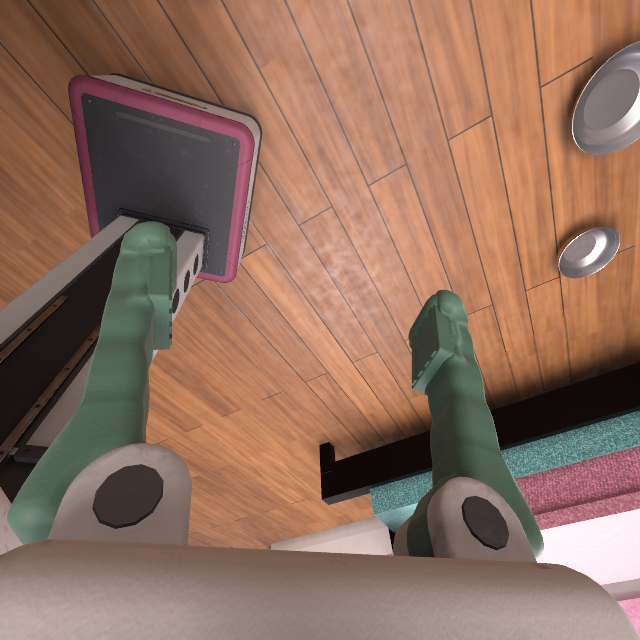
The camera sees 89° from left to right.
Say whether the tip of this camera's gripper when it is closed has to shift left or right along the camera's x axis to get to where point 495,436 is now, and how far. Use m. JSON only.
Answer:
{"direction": "right", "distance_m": 0.052}

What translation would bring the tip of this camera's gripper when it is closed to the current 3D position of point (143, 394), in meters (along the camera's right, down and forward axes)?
(-0.033, 0.030, -0.065)

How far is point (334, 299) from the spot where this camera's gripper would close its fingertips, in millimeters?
1158

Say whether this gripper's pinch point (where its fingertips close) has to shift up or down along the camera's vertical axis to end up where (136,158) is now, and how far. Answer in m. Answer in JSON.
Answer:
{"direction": "up", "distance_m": 0.357}

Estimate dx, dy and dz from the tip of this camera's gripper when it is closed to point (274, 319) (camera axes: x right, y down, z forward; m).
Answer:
(-0.184, 0.011, 1.204)

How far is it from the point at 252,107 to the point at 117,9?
1.151ft

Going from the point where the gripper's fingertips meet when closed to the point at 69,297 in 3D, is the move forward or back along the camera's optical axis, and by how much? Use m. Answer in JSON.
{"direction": "forward", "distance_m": 0.402}

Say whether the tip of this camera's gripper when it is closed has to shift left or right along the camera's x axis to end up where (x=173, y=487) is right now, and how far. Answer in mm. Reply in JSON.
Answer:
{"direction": "left", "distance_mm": 18}

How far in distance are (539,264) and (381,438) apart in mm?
1239

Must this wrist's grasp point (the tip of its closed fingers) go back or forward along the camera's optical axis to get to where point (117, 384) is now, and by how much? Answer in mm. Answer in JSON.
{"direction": "back", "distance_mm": 68}

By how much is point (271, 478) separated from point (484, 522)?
235.7 cm

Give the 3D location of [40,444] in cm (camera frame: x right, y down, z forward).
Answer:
(-30.9, 13.8, 35.6)

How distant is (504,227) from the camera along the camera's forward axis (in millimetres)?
1131

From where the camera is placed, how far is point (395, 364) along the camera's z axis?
1532 millimetres

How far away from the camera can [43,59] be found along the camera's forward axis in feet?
2.653

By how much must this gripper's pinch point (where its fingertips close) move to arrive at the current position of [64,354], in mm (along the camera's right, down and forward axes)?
(-353, 62, 316)

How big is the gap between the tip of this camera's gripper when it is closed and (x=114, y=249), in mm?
703

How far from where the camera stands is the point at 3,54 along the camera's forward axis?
0.800 m

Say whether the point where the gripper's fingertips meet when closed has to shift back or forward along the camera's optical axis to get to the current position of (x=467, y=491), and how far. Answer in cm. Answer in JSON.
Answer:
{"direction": "back", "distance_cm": 6.8}

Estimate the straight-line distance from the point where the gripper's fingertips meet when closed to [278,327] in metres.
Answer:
1.244
